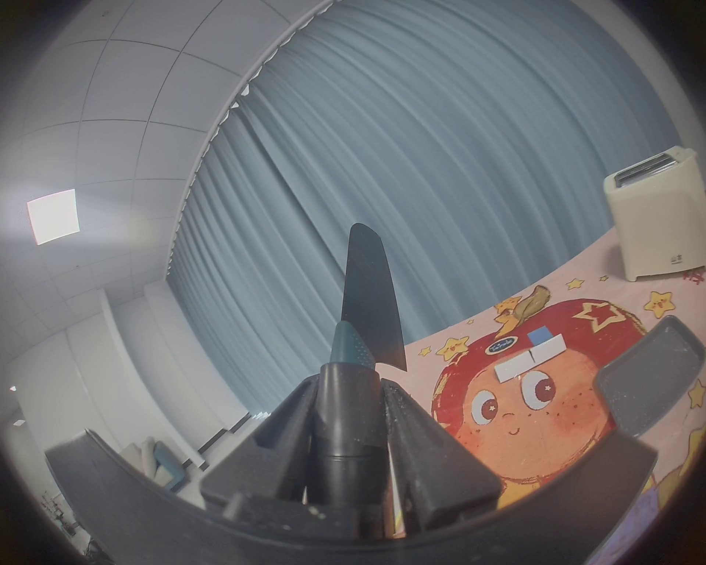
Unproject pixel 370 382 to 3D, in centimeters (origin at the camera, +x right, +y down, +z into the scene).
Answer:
(0.8, 4.2, 7.4)

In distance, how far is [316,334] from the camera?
1.397 meters

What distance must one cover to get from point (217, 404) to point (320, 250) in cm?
318.5

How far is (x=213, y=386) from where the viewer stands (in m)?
2.446

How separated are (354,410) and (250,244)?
160.9cm

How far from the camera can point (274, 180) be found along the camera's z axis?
3.722 feet

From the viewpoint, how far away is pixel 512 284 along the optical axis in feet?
2.554

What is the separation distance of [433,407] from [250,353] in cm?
214.3

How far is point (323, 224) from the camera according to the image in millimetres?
1078

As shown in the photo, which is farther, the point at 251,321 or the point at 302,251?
the point at 251,321

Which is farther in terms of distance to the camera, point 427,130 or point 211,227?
point 211,227

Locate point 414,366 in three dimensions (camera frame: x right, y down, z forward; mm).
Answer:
(151, 204, 429)

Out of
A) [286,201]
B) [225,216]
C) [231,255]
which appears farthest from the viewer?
[231,255]

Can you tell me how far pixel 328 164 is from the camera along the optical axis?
38.21 inches

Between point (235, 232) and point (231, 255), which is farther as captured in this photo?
point (231, 255)

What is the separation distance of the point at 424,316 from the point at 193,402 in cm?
361.7

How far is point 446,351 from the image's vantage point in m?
0.405

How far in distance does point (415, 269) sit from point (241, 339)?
76.86 inches

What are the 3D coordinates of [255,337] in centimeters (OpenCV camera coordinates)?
(-98.2, 55.2, 176.0)

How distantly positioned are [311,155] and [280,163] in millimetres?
240

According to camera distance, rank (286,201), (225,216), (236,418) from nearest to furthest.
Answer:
(286,201)
(225,216)
(236,418)

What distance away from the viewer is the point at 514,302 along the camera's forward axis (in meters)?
0.372

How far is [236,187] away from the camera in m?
1.302
